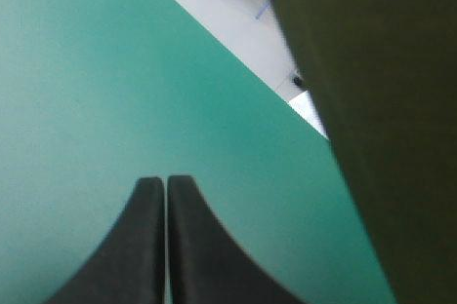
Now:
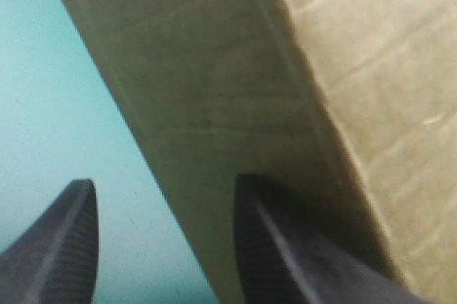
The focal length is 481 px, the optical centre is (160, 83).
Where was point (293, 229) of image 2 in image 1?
on the gripper
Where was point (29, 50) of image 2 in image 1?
[93, 51]
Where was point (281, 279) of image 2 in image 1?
on the gripper
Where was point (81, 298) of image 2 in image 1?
on the gripper
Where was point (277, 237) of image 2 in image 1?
on the gripper
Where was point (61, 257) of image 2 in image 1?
on the gripper
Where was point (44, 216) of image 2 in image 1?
on the gripper
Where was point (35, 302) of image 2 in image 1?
on the gripper
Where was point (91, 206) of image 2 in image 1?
on the gripper
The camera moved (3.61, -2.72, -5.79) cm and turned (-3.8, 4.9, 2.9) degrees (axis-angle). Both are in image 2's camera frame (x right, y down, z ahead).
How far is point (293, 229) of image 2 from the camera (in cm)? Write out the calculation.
Same point in image 1: it moves with the camera, so can't triangulate
Depth ≈ 8.8 cm
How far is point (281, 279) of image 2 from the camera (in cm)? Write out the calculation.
Same point in image 1: it moves with the camera, so can't triangulate
Depth ≈ 8.1 cm
